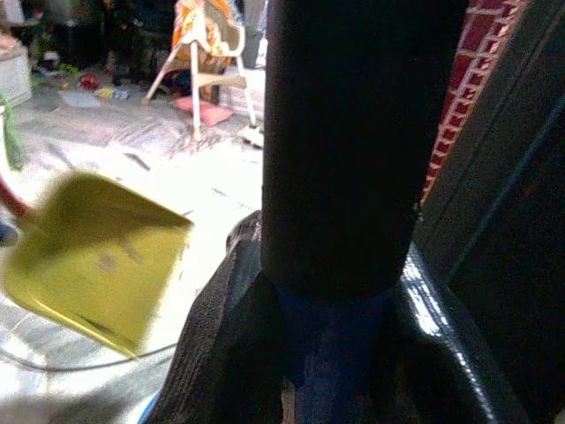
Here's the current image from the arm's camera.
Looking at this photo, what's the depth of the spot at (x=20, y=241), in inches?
18.9 in
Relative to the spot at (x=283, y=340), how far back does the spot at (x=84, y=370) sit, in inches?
32.4 in
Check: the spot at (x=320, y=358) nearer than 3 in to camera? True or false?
true
